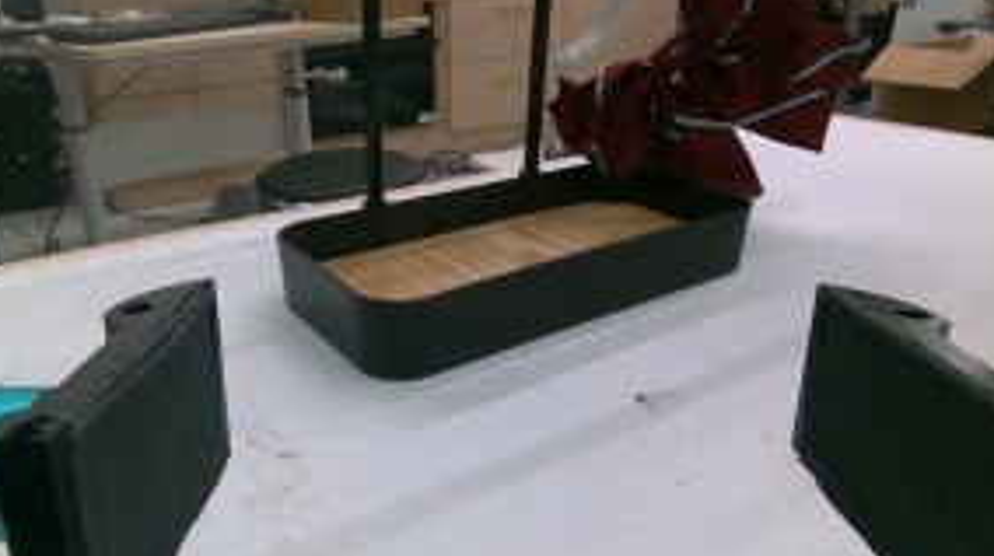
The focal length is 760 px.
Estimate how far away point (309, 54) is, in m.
2.198
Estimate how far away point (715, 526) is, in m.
0.195
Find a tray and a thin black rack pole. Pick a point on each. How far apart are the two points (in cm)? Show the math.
Tray: pixel (397, 281), depth ≈ 31.9 cm
Thin black rack pole: pixel (537, 54), depth ≈ 36.4 cm
Difference across the image ≈ 12.7 cm
Depth difference = 36.4 - 31.9 = 4.5 cm
Straight-line distance = √(difference across the image² + depth difference²) = √(12.7² + 4.5²) = 13.5 cm
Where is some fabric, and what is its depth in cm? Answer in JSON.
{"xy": [754, 68], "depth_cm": 37.7}
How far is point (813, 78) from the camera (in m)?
0.377
